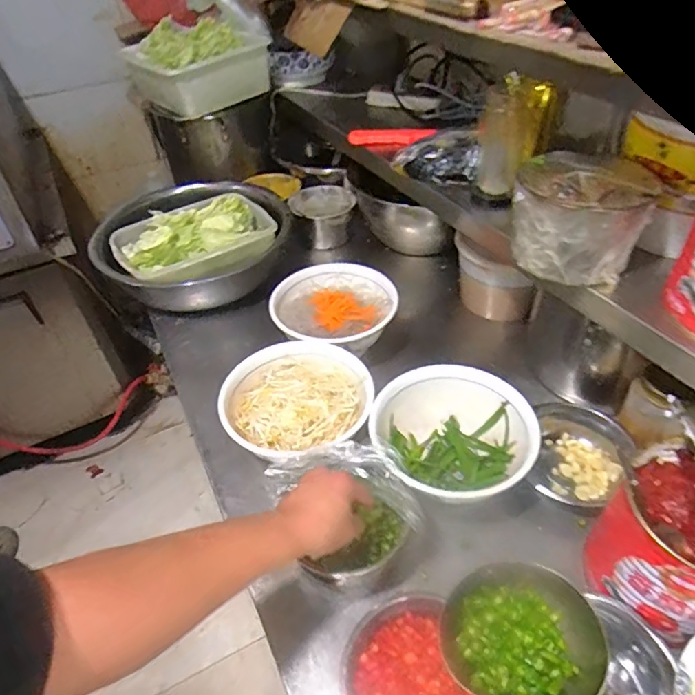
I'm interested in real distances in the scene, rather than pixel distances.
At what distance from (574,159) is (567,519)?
46.7cm

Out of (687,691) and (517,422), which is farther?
(517,422)

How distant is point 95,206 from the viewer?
2.334 metres

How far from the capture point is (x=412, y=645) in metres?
0.572

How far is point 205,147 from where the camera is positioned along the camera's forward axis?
125.6 centimetres

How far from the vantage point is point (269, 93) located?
1.245m

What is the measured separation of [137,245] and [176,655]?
1.020 m

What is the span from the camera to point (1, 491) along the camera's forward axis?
1752 millimetres

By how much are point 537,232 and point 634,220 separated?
102 mm

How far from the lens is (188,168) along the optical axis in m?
1.343

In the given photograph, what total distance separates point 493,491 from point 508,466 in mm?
73

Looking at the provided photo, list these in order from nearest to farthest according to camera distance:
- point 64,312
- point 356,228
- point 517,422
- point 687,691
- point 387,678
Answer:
point 687,691, point 387,678, point 517,422, point 356,228, point 64,312

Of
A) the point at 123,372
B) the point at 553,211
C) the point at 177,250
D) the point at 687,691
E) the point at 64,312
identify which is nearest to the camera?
the point at 687,691

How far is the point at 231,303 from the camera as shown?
1074mm

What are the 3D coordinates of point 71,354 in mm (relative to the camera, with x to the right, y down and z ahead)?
(-825, 20, 1588)

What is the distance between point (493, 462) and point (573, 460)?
0.437 ft

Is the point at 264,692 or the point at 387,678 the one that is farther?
the point at 264,692

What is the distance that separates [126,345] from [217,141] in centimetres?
74.1

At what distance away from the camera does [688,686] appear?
0.475 metres

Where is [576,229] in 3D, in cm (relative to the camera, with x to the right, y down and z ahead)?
(26.0, -13.4, 60.0)

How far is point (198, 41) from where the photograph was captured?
3.809 ft

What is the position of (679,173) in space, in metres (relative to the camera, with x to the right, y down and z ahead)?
(0.390, -0.205, 0.624)

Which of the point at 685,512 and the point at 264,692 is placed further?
the point at 264,692
